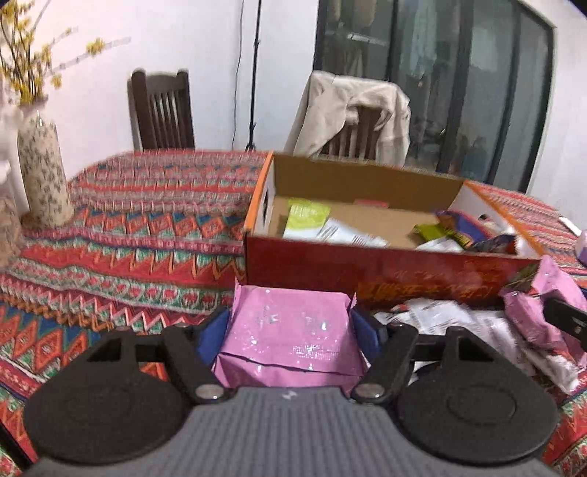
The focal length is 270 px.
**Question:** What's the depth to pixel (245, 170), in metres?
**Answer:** 0.504 metres.

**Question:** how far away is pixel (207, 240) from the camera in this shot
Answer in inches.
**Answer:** Depth: 11.9 inches.

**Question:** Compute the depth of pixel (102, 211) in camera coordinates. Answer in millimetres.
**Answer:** 340 millimetres, roughly.

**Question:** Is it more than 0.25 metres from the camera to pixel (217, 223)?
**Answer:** yes

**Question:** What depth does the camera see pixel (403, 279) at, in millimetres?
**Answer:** Depth: 209 millimetres.

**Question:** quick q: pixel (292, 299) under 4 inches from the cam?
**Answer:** no

